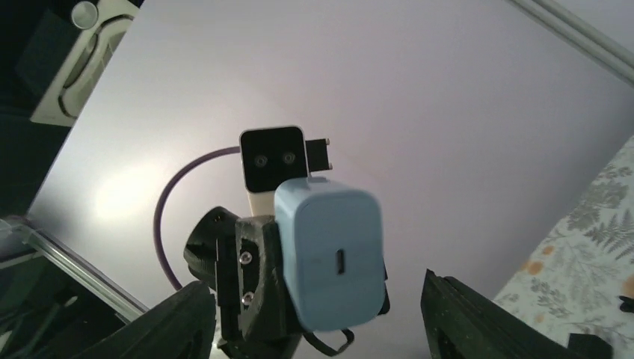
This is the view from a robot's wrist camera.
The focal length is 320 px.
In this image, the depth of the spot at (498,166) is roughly 64.7 centimetres.
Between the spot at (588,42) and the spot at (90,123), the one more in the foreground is the spot at (588,42).
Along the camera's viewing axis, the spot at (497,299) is 60.4 centimetres out.
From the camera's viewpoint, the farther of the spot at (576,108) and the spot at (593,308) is the spot at (576,108).
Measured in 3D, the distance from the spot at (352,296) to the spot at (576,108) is 74.5 centimetres.
